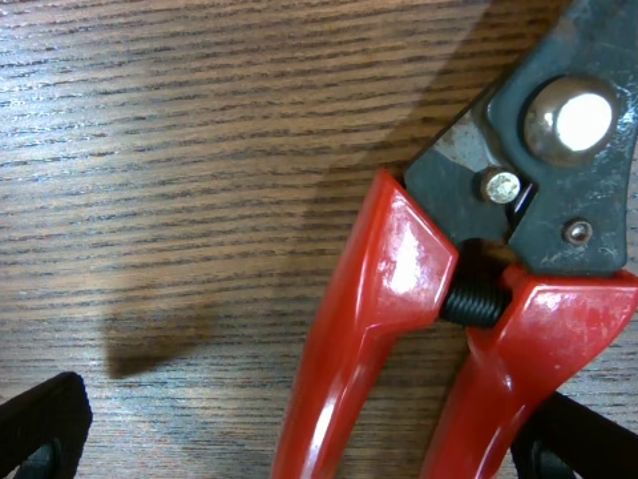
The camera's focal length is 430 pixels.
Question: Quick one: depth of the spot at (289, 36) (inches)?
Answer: 3.0 in

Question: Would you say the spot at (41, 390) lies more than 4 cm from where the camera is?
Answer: yes

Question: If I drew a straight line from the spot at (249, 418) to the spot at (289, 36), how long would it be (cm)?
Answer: 8.5 cm

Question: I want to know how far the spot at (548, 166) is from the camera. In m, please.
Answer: 0.073 m

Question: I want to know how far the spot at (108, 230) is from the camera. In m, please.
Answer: 0.089 m

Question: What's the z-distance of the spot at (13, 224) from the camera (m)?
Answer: 0.089 m

